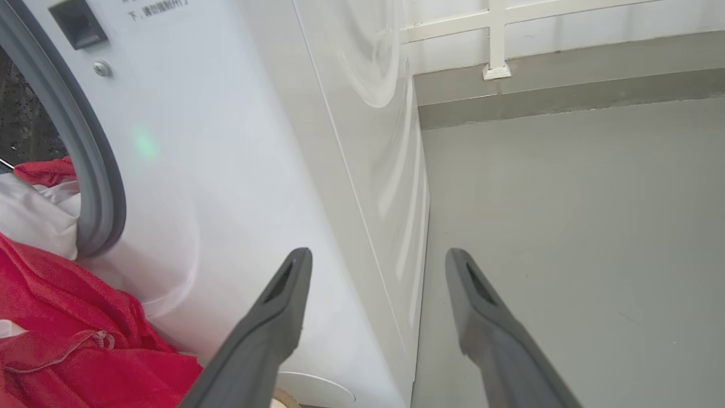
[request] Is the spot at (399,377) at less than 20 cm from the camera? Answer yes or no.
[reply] no
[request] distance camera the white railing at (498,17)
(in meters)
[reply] 0.947 m
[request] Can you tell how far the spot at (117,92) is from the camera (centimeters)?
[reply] 19.4 cm
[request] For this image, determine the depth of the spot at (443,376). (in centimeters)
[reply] 44.7 cm
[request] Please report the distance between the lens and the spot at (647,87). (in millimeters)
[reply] 841 mm
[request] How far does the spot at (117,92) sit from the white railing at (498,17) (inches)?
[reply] 39.8 in
